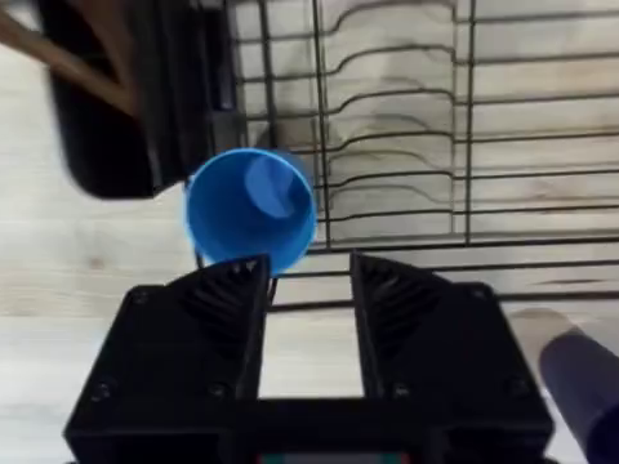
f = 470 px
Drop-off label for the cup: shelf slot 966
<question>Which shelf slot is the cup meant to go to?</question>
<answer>The cup is meant to go to shelf slot 966.</answer>
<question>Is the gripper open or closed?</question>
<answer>It is open</answer>
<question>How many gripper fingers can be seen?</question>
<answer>Two fingers</answer>
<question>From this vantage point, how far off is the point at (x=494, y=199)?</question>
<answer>0.381 m, roughly.</answer>
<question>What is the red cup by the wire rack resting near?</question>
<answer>The cup by the wire rack is blue, not red, and it is next to a black container.</answer>
